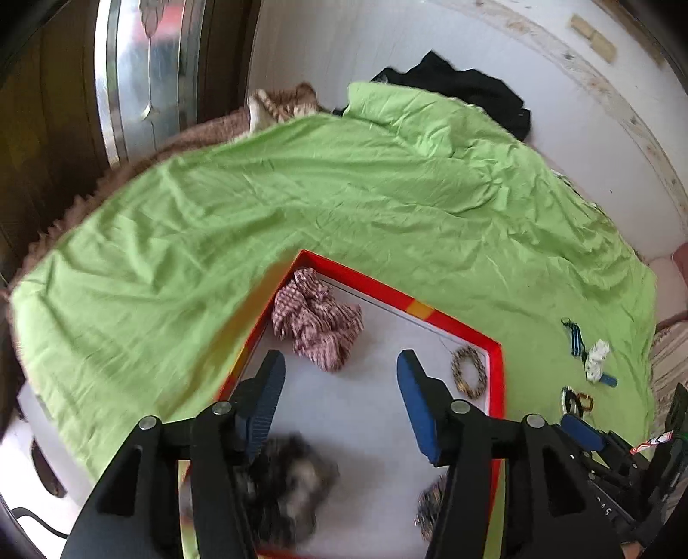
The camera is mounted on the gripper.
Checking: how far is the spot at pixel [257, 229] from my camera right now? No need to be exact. The camera is 0.28 meters from the spot at pixel [257, 229].
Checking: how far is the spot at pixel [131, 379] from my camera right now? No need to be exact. The camera is 0.16 meters from the spot at pixel [131, 379].
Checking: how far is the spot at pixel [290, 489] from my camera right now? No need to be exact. The camera is 0.13 meters from the spot at pixel [290, 489].
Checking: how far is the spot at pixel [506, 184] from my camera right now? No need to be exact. The camera is 0.45 meters from the spot at pixel [506, 184].
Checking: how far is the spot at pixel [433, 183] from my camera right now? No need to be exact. The camera is 0.43 meters from the spot at pixel [433, 183].
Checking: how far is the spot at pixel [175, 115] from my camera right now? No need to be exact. The camera is 0.59 meters from the spot at pixel [175, 115].
